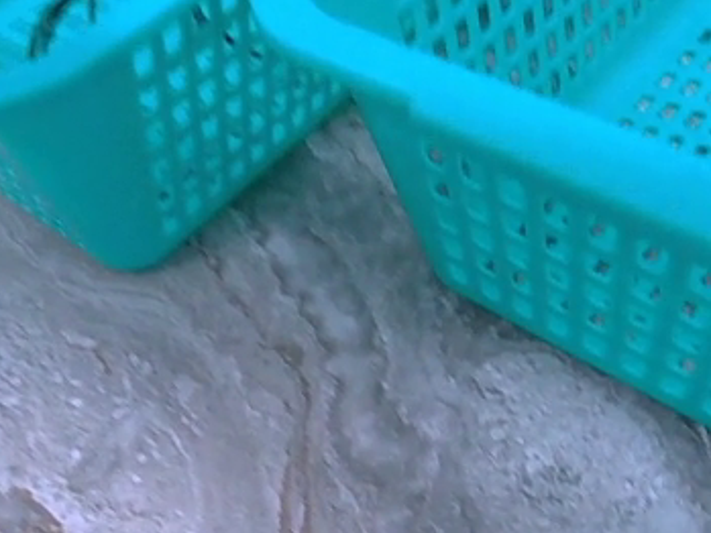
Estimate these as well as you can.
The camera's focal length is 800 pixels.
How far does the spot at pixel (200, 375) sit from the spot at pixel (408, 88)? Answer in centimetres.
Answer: ~12.4 centimetres.
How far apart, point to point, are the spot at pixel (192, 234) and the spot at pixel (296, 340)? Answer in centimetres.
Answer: ~6.2 centimetres.
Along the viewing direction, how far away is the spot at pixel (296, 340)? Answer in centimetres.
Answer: ~24.7 centimetres.
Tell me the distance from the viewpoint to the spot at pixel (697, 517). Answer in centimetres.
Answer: ~20.2 centimetres.
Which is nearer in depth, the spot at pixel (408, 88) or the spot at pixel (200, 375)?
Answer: The spot at pixel (408, 88).
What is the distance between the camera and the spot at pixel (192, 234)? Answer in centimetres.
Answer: ~28.1 centimetres.
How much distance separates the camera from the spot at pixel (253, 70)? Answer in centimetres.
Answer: ~24.5 centimetres.
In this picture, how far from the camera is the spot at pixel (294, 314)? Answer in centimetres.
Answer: ~25.4 centimetres.
